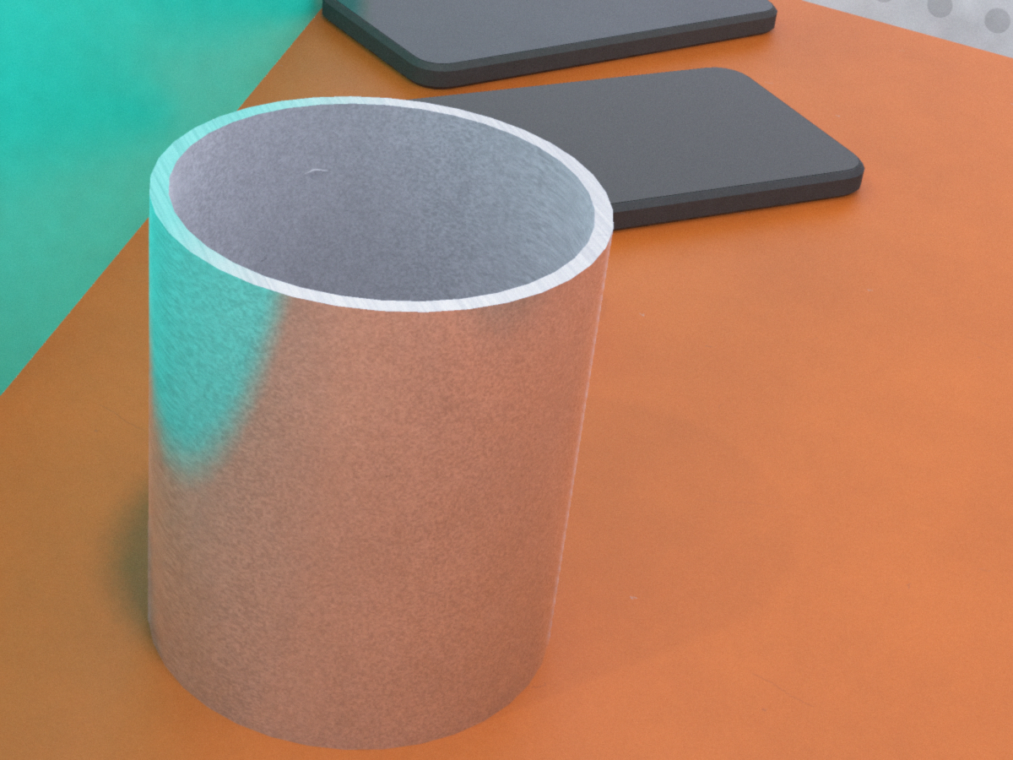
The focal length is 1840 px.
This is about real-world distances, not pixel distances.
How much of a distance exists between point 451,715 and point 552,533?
3.6 cm

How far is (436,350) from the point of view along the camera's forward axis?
0.272 metres

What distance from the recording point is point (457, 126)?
328mm

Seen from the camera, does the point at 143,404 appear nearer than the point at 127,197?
Yes

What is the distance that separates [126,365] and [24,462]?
0.042 m

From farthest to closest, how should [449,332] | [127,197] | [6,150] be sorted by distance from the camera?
[127,197]
[6,150]
[449,332]

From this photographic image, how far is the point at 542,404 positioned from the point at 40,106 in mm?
150

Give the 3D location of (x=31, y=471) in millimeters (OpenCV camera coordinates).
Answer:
(-96, 18, 370)

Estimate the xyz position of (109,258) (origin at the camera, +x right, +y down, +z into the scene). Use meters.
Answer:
(-0.096, -0.029, 0.442)

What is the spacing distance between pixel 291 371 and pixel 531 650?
3.18 inches

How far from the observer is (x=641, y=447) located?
0.401 metres

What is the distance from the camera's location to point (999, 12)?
0.822 meters

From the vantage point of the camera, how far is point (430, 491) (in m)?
0.287

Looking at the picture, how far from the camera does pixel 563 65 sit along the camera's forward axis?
1.874 ft

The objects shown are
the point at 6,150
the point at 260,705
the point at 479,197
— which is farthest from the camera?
the point at 6,150

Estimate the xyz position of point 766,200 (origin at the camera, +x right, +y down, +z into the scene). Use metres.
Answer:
(0.071, -0.049, 0.503)

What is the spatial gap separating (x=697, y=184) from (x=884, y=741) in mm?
204

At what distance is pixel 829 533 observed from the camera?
0.382 m

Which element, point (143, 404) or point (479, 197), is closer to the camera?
point (479, 197)

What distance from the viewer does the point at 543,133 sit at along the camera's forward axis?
51.3cm

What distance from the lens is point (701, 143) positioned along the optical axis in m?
0.518

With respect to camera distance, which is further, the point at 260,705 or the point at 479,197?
the point at 479,197

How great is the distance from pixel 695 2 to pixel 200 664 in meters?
0.364
